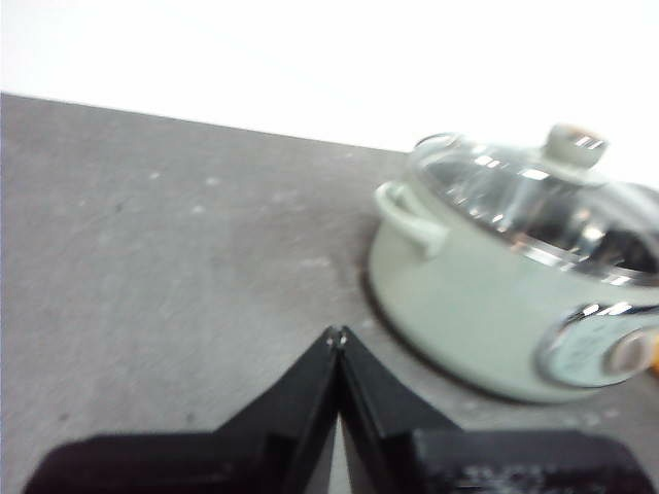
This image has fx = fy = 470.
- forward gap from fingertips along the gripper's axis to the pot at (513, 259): 17.3 cm
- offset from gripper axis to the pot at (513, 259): 11.7 cm to the right, then 4.5 cm down
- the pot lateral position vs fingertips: 11.7 cm to the right
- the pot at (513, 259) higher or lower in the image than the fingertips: higher
